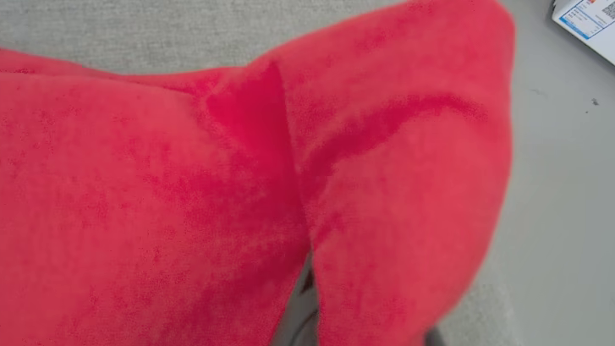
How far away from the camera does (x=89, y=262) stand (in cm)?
12.9

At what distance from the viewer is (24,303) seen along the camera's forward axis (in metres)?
0.12

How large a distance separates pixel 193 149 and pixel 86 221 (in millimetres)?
40

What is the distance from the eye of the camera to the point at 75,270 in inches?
5.04

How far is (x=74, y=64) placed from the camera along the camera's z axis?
157mm

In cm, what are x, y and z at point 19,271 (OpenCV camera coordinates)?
(-8.2, 2.8, 12.4)

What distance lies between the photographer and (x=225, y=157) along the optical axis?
15.1 centimetres

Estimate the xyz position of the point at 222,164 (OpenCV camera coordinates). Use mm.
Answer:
(-29, -3, 150)

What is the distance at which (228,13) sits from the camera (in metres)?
0.20

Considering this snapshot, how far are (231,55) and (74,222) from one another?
3.72 inches

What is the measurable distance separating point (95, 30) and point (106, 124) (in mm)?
57

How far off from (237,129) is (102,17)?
0.08 m

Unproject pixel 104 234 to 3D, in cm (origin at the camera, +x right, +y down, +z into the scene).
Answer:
(-6.1, 1.9, 13.1)

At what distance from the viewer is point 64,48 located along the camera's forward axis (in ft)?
0.55

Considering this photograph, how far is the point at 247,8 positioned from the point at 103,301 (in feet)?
0.46

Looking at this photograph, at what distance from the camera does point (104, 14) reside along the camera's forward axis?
0.18 meters

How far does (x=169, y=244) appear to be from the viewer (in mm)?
131

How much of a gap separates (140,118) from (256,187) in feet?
0.15
